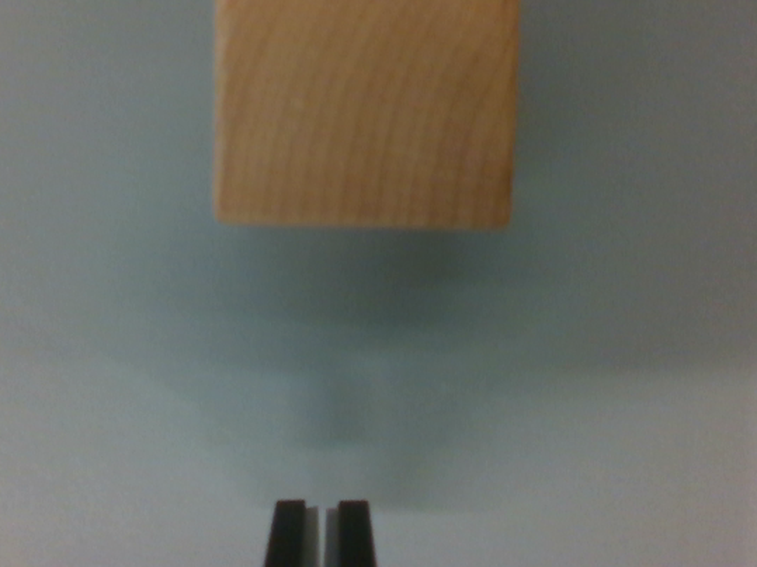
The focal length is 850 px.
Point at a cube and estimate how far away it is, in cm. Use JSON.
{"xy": [368, 73], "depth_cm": 12.4}
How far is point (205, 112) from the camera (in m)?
0.167
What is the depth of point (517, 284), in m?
0.172
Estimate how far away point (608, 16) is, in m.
0.168
